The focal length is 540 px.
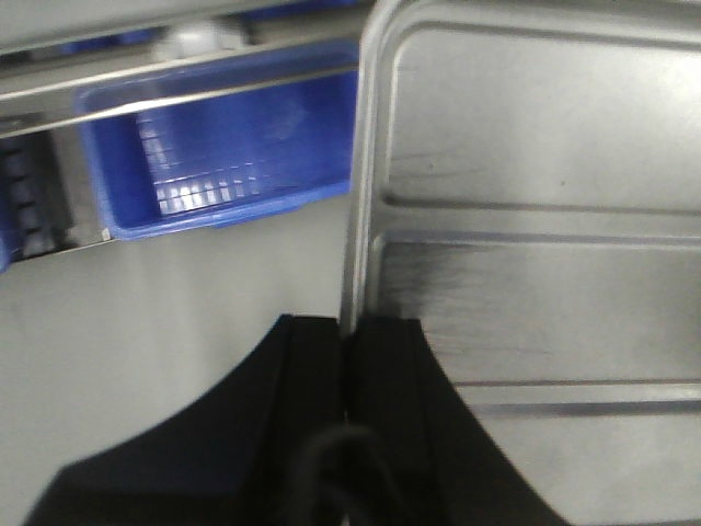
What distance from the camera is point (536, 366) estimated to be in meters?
0.14

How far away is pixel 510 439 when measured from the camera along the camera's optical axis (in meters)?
0.14

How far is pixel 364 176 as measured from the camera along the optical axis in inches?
4.84

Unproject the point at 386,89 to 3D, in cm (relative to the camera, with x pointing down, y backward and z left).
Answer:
(-3.4, -12.2, -1.1)

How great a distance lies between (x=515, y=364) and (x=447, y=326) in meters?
0.02

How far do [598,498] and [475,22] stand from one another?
128mm

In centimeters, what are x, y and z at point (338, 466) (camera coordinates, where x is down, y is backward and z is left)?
(3.2, -7.6, 0.0)

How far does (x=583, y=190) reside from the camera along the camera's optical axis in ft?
0.44

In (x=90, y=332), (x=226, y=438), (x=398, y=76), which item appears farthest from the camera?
(x=90, y=332)

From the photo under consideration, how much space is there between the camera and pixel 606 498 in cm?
14.8

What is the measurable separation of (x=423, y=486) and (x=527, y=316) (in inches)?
3.31

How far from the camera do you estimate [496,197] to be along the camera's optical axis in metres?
0.13

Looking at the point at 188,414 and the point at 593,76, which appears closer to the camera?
the point at 188,414

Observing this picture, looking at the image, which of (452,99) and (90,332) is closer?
(452,99)

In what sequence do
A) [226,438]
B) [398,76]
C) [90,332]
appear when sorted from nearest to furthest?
[226,438] < [398,76] < [90,332]

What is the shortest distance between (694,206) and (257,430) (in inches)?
5.02

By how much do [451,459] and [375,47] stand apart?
85mm

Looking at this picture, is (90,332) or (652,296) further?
(90,332)

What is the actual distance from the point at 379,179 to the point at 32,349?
3.250 ft

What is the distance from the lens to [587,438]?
0.479 feet

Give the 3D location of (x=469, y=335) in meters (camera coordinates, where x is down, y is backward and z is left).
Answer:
(0.025, -0.138, -0.033)

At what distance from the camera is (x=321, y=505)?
74 millimetres

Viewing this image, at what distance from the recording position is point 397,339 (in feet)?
0.33
